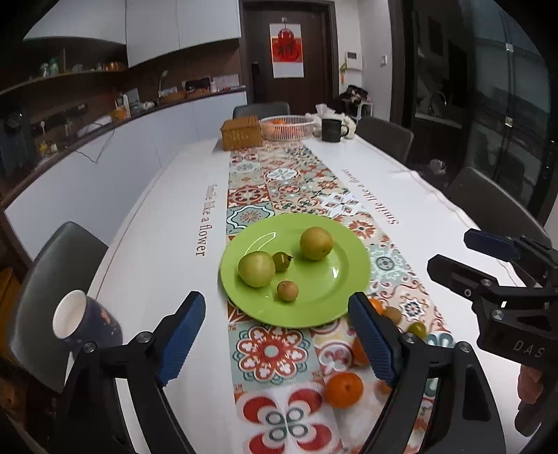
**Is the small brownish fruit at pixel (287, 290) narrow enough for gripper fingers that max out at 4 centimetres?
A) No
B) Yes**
B

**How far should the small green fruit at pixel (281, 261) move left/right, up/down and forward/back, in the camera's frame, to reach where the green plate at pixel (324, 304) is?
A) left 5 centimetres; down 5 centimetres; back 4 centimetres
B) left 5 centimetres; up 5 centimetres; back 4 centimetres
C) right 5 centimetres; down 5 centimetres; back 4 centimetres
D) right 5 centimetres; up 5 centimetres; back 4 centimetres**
C

